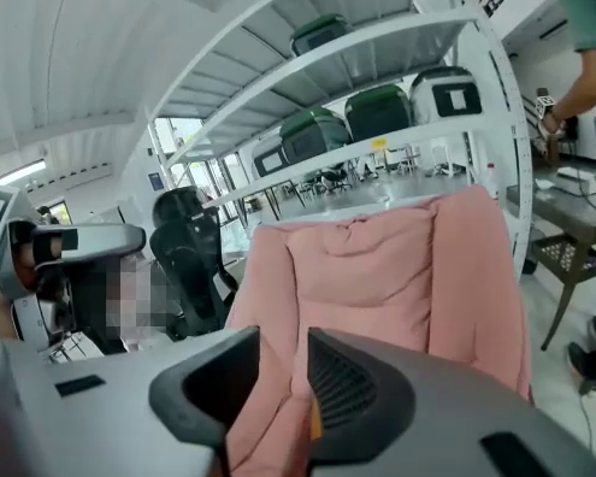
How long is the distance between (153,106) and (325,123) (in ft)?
8.361

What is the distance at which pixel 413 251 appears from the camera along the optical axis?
361mm

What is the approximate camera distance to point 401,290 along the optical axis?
1.222ft

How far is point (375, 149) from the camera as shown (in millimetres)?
612

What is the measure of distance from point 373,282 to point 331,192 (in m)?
4.214

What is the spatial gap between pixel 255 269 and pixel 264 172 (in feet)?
2.544

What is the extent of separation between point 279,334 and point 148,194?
15.659ft

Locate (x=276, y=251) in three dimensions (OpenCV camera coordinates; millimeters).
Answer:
(-63, 37, 527)

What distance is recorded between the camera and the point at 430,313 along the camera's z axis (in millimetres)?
334

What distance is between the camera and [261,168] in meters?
1.081

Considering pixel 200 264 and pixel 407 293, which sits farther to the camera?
pixel 200 264

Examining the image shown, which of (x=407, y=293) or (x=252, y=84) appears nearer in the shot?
(x=407, y=293)

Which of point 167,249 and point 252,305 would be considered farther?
point 167,249

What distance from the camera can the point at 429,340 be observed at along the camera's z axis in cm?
31.7

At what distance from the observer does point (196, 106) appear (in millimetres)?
1176

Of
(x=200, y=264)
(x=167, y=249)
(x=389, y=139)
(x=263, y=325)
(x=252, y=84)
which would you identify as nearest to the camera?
(x=263, y=325)

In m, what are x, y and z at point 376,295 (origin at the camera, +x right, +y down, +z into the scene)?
(0.185, 0.133, 0.402)

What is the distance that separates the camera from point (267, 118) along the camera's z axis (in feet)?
3.675

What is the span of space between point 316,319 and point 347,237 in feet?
0.785

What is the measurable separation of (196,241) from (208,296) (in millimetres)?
309

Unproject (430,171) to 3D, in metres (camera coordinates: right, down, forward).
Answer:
(2.547, -1.274, 2.999)

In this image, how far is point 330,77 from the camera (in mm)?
760

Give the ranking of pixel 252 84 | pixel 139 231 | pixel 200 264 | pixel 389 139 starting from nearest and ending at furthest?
pixel 139 231
pixel 389 139
pixel 200 264
pixel 252 84
